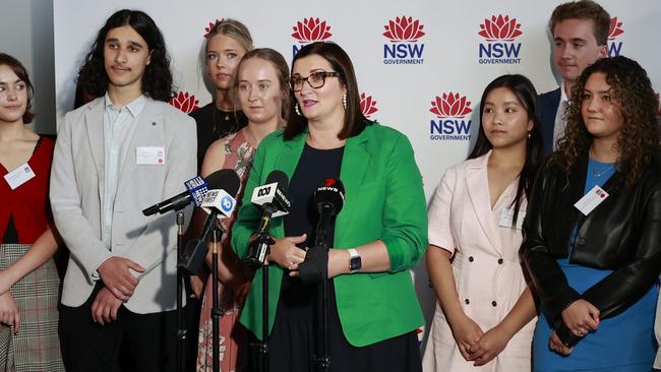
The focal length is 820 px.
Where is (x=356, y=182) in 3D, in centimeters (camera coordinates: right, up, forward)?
(9, 1, 281)

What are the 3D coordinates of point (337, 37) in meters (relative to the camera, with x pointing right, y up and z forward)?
(0.04, 0.79, 4.36)

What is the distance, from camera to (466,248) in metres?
3.54

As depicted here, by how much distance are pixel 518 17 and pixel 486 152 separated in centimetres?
88

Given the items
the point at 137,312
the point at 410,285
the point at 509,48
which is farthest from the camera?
the point at 509,48

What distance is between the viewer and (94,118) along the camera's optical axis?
3.62 meters

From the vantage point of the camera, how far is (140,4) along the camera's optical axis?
15.0ft

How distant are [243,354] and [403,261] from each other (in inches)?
39.3

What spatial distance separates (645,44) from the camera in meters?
4.09

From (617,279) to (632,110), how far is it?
2.19 feet

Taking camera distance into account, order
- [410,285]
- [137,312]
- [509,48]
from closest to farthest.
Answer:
[410,285] < [137,312] < [509,48]

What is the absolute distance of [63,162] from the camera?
3.58 m

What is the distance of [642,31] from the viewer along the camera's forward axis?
409 cm

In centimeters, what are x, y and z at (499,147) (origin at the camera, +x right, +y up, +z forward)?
(76, 17, 368)

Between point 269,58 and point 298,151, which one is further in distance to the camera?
point 269,58

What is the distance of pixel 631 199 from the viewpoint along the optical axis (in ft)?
10.1

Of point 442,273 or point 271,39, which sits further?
point 271,39

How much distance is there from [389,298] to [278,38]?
209 cm

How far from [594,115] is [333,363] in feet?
4.65

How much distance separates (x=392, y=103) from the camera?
4.33 m

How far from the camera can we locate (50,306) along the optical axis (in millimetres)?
3709

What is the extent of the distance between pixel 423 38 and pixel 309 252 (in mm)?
2292

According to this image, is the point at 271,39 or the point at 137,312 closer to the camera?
the point at 137,312
